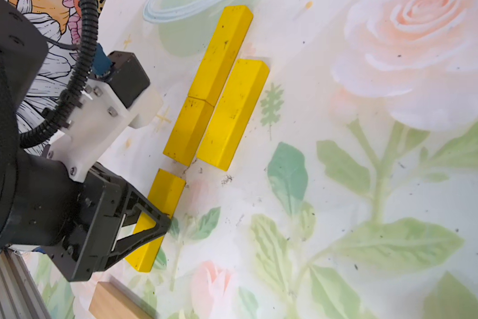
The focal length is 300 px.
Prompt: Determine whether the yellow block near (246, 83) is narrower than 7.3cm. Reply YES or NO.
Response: YES

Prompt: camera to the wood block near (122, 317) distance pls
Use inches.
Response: about 11.2in

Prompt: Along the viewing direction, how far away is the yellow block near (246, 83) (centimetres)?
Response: about 25.7cm

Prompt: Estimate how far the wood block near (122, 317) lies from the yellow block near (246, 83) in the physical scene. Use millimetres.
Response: about 228mm

